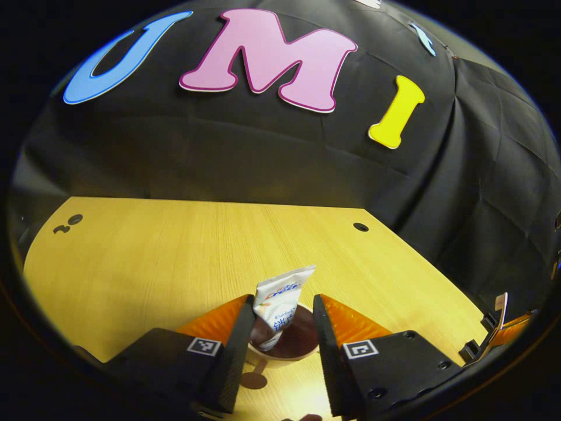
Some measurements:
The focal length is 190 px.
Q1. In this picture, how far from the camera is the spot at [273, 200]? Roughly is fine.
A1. 22 inches.

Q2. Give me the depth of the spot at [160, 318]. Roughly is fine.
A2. 7 inches.

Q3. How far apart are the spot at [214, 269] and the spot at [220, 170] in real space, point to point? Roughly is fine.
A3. 11 inches.

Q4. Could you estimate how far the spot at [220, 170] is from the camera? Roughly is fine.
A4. 17 inches.

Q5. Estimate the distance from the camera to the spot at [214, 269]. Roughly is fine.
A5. 11 inches.

